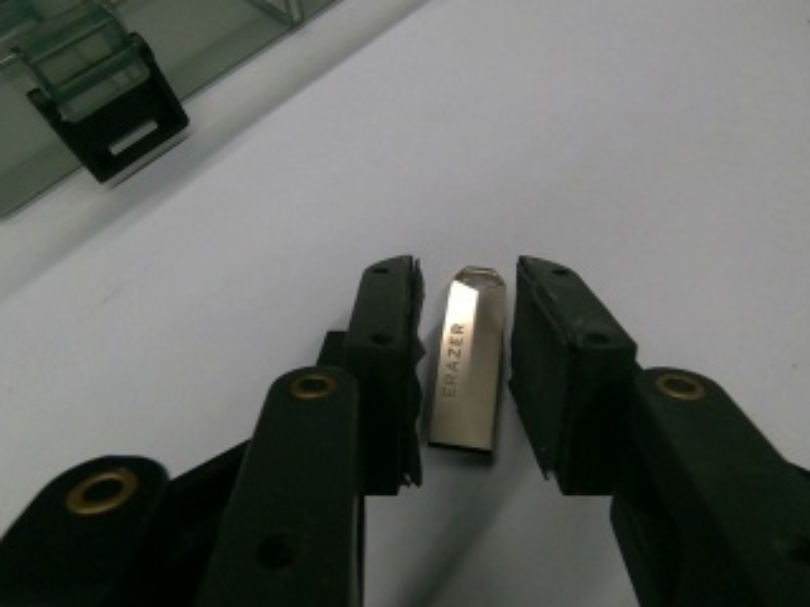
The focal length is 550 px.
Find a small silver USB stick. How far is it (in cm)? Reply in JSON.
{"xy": [464, 365], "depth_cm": 10.1}
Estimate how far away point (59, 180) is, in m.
0.13
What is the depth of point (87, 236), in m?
0.13
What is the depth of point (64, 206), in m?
0.13
